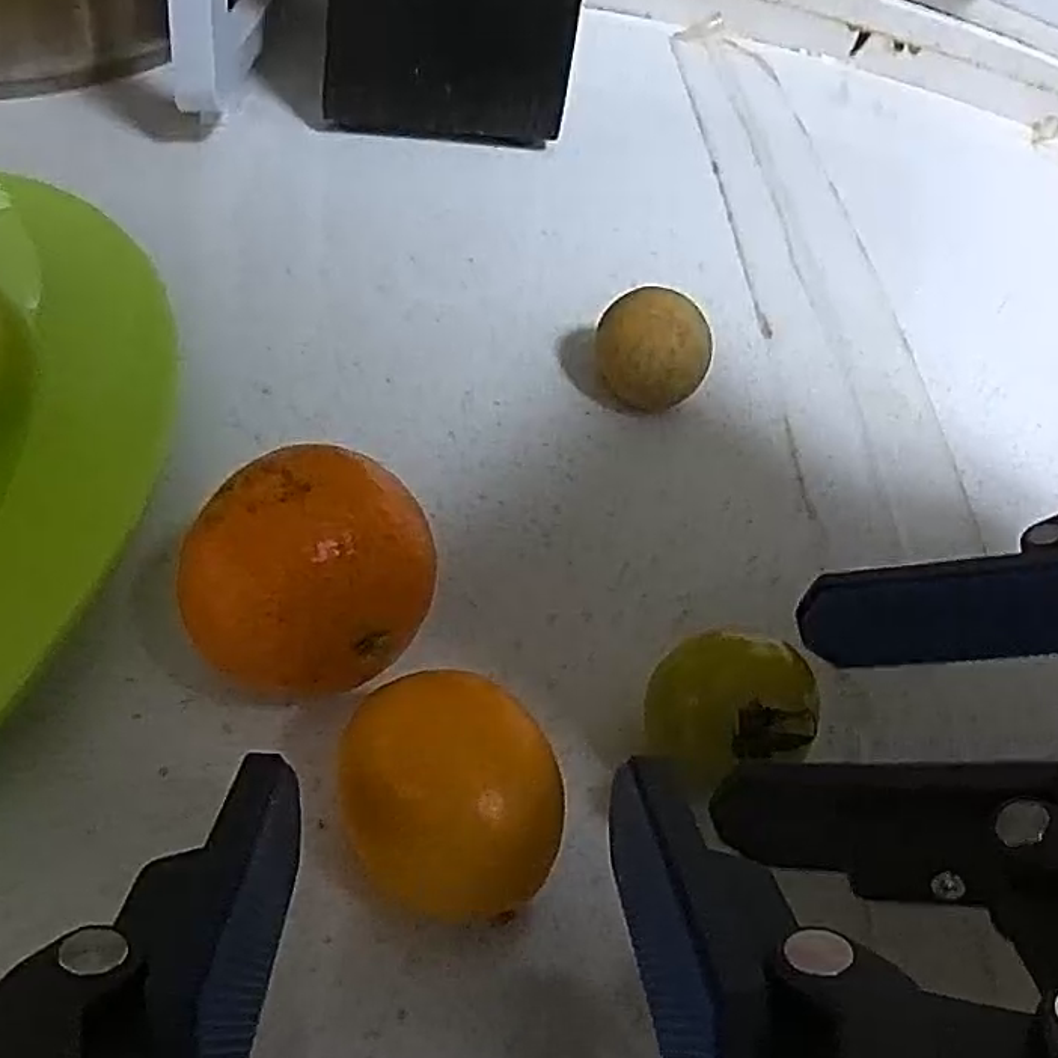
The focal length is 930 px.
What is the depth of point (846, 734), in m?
0.165
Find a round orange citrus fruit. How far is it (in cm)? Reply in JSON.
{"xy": [451, 787], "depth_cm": 12.2}
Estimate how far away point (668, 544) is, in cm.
19.0
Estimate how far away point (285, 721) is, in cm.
15.6
